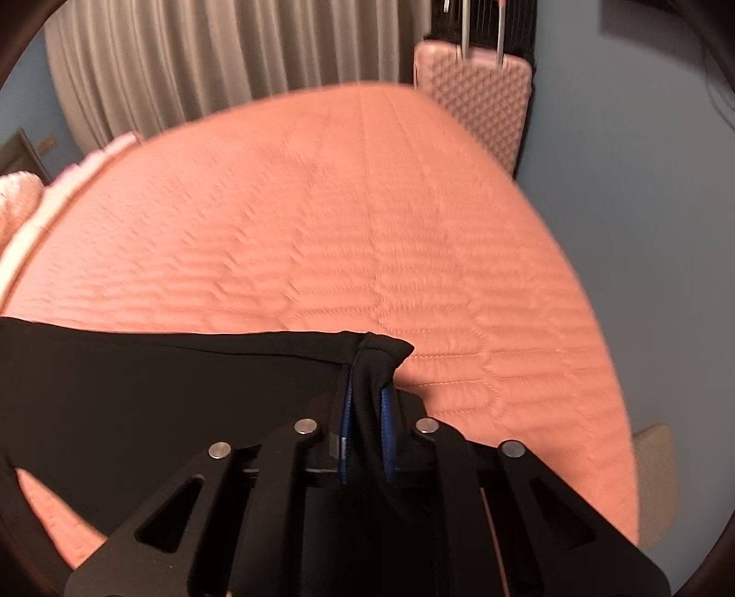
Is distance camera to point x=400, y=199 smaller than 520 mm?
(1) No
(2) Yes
2
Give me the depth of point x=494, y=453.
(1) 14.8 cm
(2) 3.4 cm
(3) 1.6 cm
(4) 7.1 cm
4
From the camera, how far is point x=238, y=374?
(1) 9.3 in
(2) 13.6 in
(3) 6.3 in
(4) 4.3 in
3
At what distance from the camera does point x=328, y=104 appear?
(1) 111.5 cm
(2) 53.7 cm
2
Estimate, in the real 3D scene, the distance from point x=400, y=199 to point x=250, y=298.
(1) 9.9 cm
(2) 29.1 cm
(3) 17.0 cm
3
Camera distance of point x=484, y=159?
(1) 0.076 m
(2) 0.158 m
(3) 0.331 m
3
